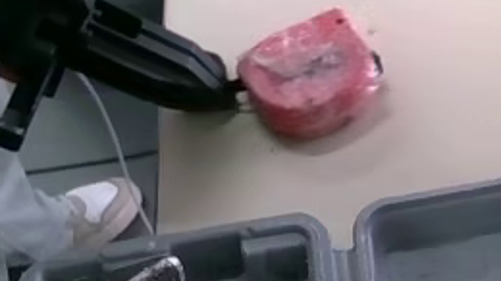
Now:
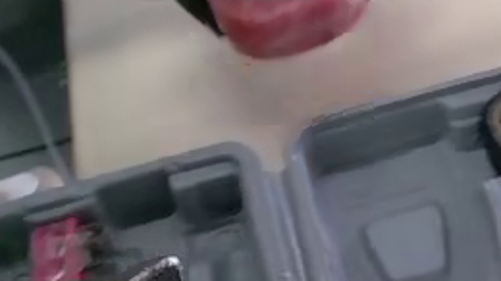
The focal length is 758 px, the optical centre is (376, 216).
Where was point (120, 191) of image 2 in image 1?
[194, 249]
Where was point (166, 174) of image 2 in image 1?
[239, 238]
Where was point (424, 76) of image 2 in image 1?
[497, 162]
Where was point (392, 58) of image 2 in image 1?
[467, 141]
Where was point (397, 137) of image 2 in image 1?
[464, 224]
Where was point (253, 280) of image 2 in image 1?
out of view
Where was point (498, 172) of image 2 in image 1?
out of view
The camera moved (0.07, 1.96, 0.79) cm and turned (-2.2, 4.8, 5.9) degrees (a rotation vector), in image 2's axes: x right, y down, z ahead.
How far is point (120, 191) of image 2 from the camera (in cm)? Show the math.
Same point in image 1: (194, 249)
Lens distortion: small
Without the rotation = (194, 249) rotated by (2.2, -4.8, -5.9) degrees = (129, 243)
Shift in y = 243 − 191 = 52 px
Pixels from centre = 243 − 216 = 27 px
Depth = (focal length × move down − pixels from centre × move ahead) / shift = (758 × 1.96 − 27 × 0.79) / 52 = (1485.68 − 21.33) / 52 = 1464.35 / 52 = 28.2 cm
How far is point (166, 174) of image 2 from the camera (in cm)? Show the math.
Same point in image 1: (239, 238)
Lens distortion: small
Without the rotation = (239, 238) rotated by (2.2, -4.8, -5.9) degrees = (174, 227)
Shift in y = 227 − 174 = 53 px
Pixels from centre = 227 − 216 = 11 px
Depth = (focal length × move down − pixels from centre × move ahead) / shift = (758 × 1.96 − 11 × 0.79) / 53 = (1485.68 − 8.69) / 53 = 1476.99 / 53 = 27.9 cm
